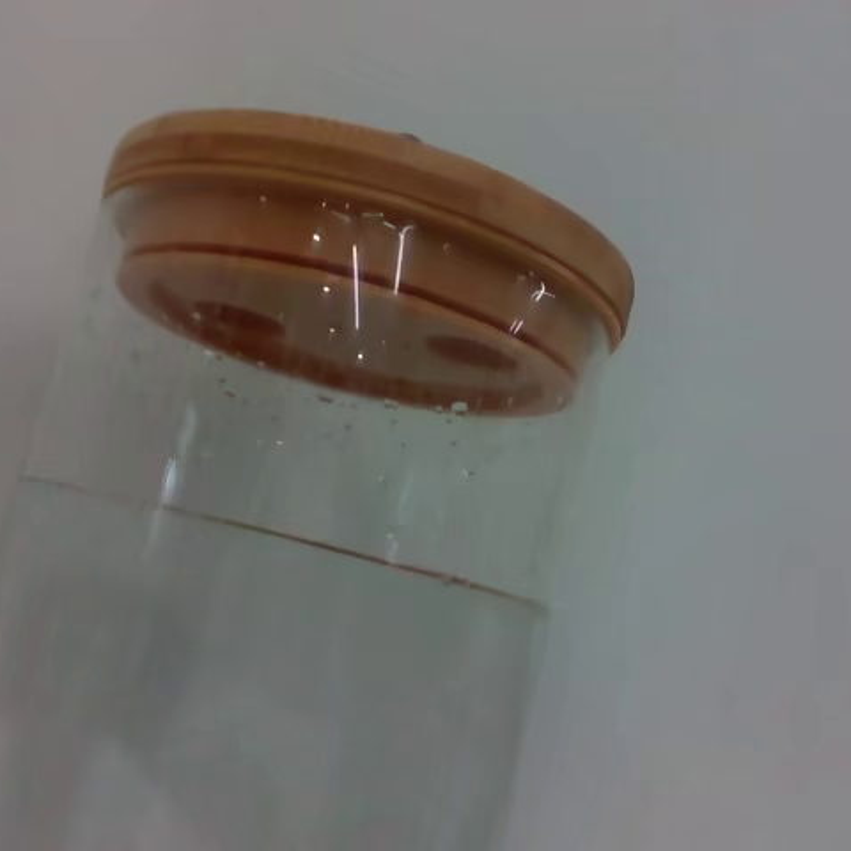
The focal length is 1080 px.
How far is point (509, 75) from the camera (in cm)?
41.1
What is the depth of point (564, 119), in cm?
41.3
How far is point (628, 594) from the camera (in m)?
0.405
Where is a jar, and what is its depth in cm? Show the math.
Position in the image: (257, 628)
Opposite edges: (28, 459), (542, 585)
Span in pixels = √((542 - 28)² + (585 - 459)²) = 529 px
Physical span ≈ 18.6 cm
Distance = focal length × physical span / span in pixels = 1080 × 18.6 / 529 = 38.0 cm
